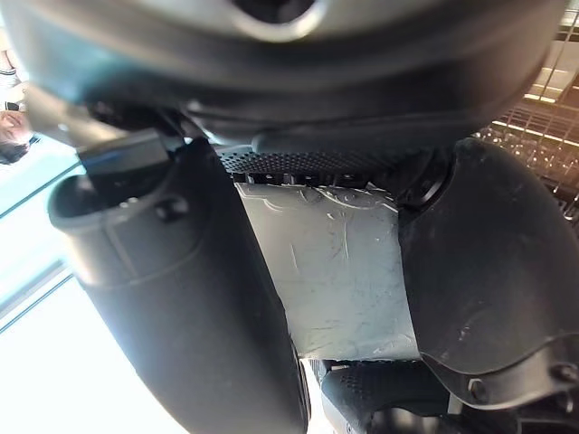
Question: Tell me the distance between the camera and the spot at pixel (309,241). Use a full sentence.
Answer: The depth at the spot at pixel (309,241) is 0.088m.

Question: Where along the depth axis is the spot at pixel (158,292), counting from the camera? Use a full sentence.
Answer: In this image, the depth of the spot at pixel (158,292) is roughly 0.056m.

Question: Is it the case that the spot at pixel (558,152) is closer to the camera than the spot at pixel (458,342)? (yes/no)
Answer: no

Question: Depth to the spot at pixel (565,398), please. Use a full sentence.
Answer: The distance between the lens and the spot at pixel (565,398) is 0.067m.

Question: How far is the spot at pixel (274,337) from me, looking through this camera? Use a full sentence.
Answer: The range from the camera to the spot at pixel (274,337) is 0.076m.

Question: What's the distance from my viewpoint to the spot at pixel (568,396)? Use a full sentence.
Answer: From the viewpoint of this photo, the spot at pixel (568,396) is 0.066m away.

